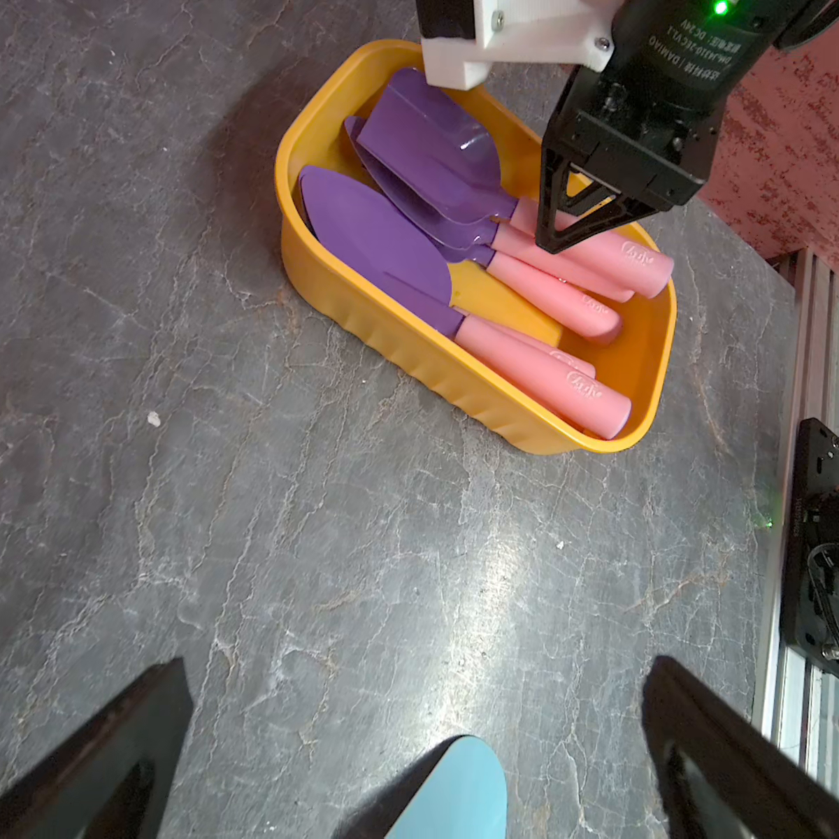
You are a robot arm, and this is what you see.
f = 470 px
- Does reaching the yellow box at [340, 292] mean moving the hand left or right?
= left
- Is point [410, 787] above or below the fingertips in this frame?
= below
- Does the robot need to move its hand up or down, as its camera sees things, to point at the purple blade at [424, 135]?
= up
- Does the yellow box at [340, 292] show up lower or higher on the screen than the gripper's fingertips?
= higher
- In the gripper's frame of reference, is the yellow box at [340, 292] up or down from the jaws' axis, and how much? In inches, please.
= up 1.3
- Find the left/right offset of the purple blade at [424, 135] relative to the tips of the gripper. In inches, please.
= right 0.3
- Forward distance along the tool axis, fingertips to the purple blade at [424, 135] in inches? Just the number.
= 10.6
